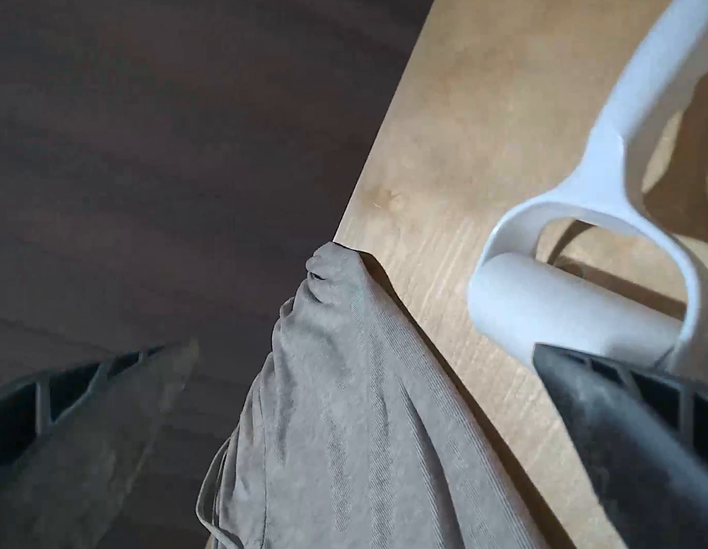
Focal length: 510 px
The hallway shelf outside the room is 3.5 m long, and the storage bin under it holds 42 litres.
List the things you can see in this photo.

Grey cloth, white lint roller, light wooden surface, dark surface, two gripper fingers

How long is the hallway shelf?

3.5 m

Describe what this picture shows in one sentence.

Between two dark gripper fingers, a crumpled grey cloth lies at the edge of a light wooden surface, with a white roller with a handle to its right and a dark floor-like surface to the left.

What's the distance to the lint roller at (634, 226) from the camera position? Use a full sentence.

The range from the camera to the lint roller at (634, 226) is 158 millimetres.

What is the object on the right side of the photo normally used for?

Picking up lint and hair

